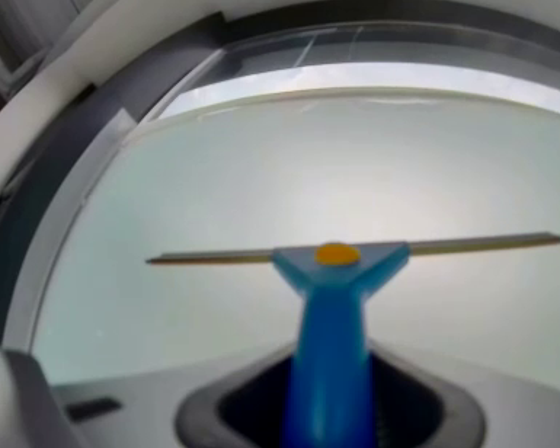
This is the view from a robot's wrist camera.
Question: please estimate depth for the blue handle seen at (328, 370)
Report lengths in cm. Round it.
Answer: 7 centimetres

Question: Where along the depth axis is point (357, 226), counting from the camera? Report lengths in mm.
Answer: 164 millimetres

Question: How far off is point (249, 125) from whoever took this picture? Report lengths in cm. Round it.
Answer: 29 centimetres

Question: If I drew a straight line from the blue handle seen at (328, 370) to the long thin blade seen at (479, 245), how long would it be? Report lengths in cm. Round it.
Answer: 15 centimetres

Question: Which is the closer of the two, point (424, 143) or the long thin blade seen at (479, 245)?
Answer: The long thin blade seen at (479, 245)

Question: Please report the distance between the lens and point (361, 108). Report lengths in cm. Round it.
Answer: 24 centimetres

